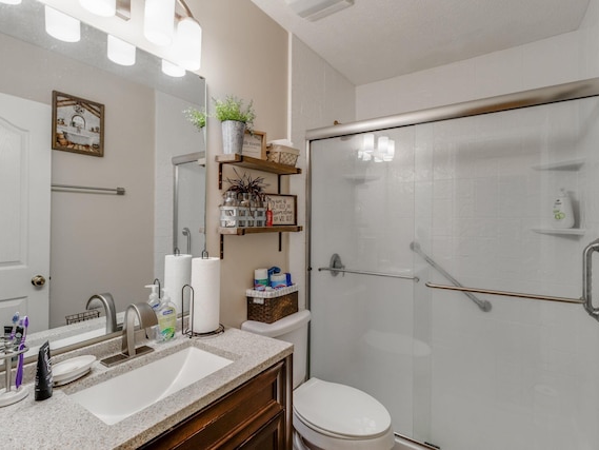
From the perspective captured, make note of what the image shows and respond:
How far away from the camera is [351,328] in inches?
79.8

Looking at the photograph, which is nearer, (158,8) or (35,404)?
(35,404)

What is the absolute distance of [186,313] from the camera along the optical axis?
1385 millimetres

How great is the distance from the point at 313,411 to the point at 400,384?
25.2 inches

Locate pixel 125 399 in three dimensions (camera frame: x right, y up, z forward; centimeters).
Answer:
(-53, -54, 100)

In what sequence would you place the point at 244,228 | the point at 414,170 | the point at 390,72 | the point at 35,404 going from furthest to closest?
the point at 390,72 > the point at 414,170 > the point at 244,228 > the point at 35,404

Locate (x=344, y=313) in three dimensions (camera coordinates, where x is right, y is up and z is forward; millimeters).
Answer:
(288, -560, 2046)

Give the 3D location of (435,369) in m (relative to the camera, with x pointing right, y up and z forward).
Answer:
(0.73, -0.77, 1.73)

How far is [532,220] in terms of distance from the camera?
1501 millimetres

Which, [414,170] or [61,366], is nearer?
[61,366]

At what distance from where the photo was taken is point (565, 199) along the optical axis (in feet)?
4.65

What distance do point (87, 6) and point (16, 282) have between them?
88cm

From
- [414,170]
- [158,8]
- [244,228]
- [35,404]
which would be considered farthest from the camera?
[414,170]

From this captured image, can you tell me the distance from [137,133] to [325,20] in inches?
50.3

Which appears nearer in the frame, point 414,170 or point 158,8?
point 158,8

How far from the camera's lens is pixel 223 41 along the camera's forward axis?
1556mm

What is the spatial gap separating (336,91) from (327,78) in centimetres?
14

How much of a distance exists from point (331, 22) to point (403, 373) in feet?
6.71

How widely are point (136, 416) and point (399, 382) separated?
1.51 m

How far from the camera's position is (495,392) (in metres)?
1.60

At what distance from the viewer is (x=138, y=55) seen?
1238 mm

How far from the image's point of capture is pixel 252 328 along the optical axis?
1.57 metres

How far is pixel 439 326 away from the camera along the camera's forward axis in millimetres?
1733
